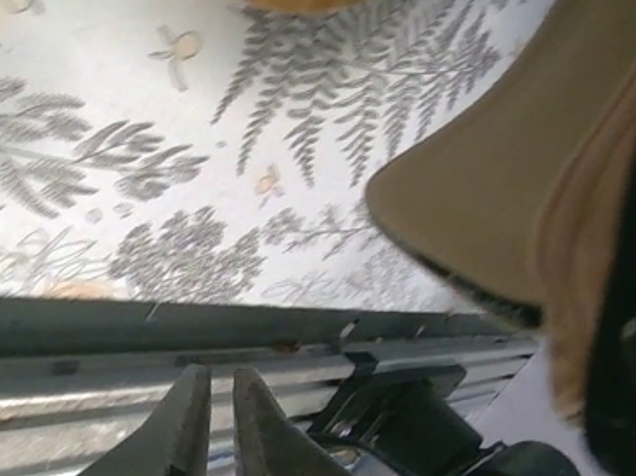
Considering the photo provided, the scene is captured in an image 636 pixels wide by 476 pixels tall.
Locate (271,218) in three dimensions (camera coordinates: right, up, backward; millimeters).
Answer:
(-19, 7, -271)

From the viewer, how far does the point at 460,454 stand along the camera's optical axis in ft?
1.52

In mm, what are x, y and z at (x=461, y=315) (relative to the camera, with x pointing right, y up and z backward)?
(108, -60, -523)

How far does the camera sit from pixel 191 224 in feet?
0.78

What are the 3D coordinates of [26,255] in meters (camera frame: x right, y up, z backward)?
(-0.087, -0.005, -0.194)

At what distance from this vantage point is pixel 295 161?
0.26m

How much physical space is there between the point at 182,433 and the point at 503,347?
1.821 feet

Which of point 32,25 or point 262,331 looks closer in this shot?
point 32,25

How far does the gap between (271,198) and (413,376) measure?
0.27 m

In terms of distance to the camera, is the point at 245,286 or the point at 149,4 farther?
the point at 245,286

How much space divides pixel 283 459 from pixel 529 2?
0.883 feet

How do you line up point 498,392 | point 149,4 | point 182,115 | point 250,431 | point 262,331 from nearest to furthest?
point 250,431
point 149,4
point 182,115
point 262,331
point 498,392

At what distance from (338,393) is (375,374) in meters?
0.03

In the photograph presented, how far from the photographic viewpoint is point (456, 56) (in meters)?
0.29

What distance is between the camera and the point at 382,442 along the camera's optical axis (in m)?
0.49

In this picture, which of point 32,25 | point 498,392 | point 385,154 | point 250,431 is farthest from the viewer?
point 498,392

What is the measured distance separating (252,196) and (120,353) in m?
0.09

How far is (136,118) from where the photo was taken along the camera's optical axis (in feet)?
0.64

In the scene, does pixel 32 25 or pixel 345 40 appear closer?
pixel 32 25

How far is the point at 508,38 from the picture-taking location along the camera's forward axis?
31.5 cm

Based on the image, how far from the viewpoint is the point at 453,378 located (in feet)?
1.83

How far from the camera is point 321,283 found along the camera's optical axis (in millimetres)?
333

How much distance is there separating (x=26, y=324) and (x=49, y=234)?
4.6cm
